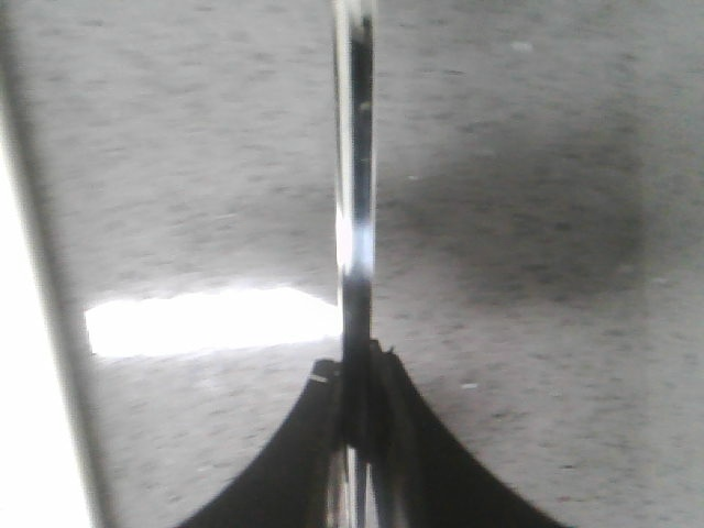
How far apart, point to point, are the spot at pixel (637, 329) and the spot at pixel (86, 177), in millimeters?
210 mm.
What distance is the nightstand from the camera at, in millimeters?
Not in frame.
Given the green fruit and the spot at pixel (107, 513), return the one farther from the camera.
Not in view.
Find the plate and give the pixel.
Not visible.
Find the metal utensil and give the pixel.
(354, 164)
